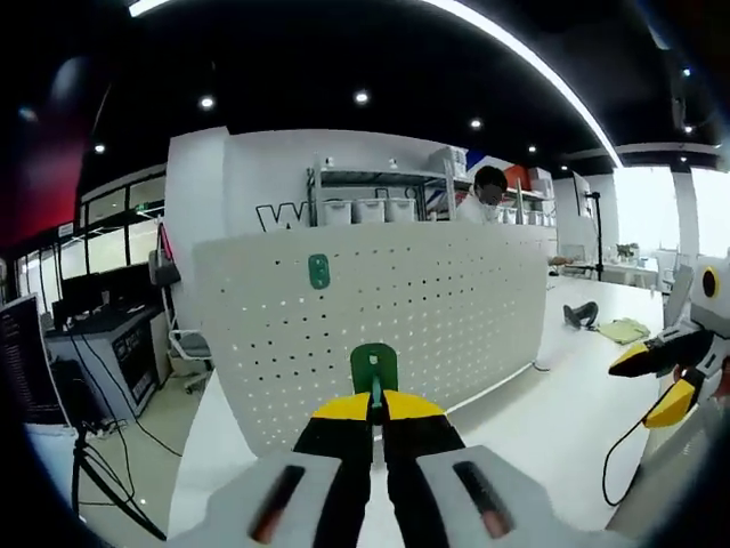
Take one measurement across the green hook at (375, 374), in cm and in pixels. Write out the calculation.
True size ≈ 2.4 cm
Opposite edges: (352, 376), (397, 373)
Apparent size = sqrt((397 - 352)^2 + (376 - 373)^2) = 45 px
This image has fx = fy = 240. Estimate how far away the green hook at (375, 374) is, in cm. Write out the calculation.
Depth = focal length * true size / apparent size = 240 * 2.4 / 45 = 12.8 cm
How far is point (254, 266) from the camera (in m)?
0.274
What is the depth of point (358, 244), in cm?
31.9
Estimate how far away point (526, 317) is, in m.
0.487
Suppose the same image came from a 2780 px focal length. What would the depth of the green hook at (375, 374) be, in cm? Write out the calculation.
Depth = focal length * true size / apparent size = 2780 * 2.4 / 45 = 148.3 cm
